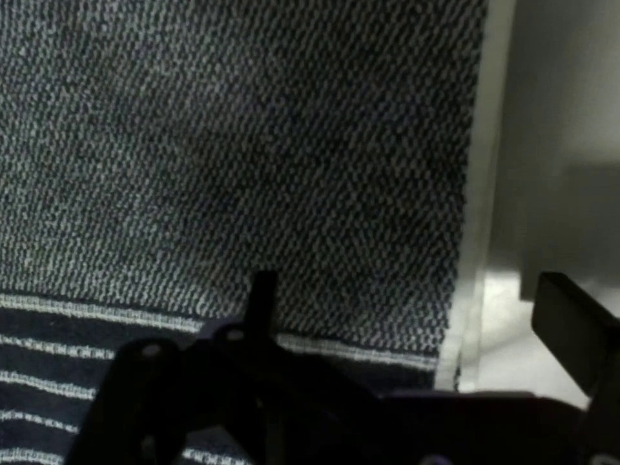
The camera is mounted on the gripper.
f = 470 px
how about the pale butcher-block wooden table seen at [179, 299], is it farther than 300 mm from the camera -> not in frame
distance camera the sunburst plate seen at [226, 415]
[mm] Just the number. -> no sunburst plate visible
Please tell me whether the striped towel seen at [217, 162] or pixel [10, 440] is farther from the camera. -> pixel [10, 440]
